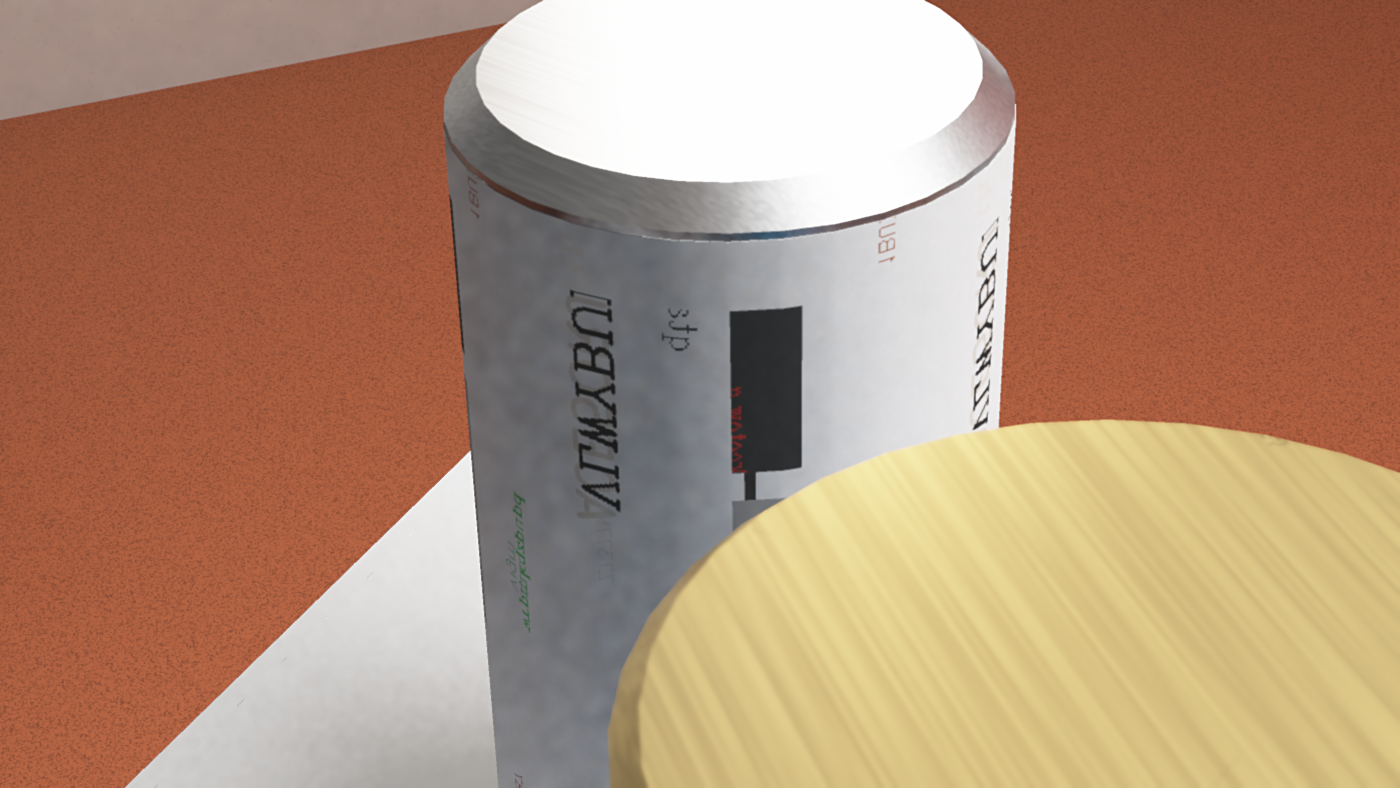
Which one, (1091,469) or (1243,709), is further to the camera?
(1091,469)

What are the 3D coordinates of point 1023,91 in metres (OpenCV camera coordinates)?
(0.453, -0.424, 3.452)

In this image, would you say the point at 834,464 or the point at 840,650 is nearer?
the point at 840,650

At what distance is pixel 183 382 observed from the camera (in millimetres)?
2850

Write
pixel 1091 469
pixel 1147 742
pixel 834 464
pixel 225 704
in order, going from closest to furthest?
pixel 1147 742
pixel 1091 469
pixel 834 464
pixel 225 704

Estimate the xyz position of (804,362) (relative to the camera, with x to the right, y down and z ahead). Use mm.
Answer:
(11, -3, 267)

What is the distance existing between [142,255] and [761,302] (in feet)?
9.625

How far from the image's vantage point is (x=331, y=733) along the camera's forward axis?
372 millimetres

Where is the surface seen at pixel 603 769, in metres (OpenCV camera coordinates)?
(-0.012, 0.046, 0.303)

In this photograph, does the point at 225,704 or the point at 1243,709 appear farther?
the point at 225,704

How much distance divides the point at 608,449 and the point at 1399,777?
0.459 ft

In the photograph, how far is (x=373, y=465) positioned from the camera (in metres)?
2.699

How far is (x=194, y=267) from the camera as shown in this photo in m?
3.076

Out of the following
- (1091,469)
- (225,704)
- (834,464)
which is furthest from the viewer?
(225,704)

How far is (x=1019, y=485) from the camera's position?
17.3 cm

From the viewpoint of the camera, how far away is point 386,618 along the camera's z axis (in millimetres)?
395

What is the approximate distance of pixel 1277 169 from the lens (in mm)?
3242

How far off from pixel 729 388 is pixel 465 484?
0.166 metres

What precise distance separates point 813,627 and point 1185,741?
2.5 centimetres

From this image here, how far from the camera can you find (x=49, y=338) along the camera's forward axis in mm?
2938

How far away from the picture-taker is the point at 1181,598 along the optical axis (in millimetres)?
162

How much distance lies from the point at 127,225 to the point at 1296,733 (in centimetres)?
312.7

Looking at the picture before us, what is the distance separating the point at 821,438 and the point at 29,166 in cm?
319.2
